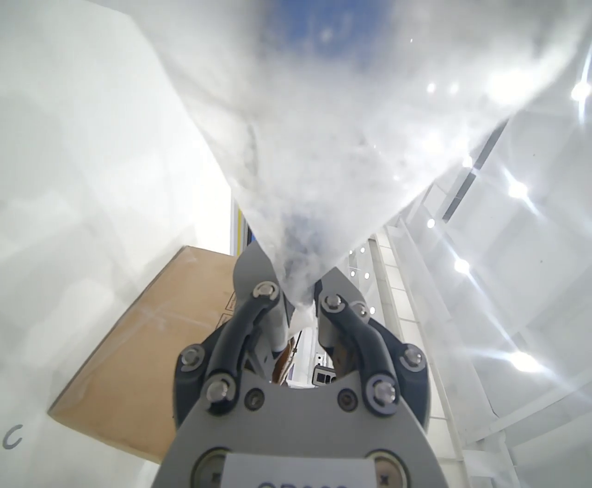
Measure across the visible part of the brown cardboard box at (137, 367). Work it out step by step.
Physical size ≈ 22.9 cm
Endpoints: (103, 441), (195, 248)
Size in the image = √((195 − 103)² + (441 − 248)²) = 214 px
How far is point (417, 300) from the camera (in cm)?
734.3
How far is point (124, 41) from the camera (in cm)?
16.5
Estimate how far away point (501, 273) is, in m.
5.12
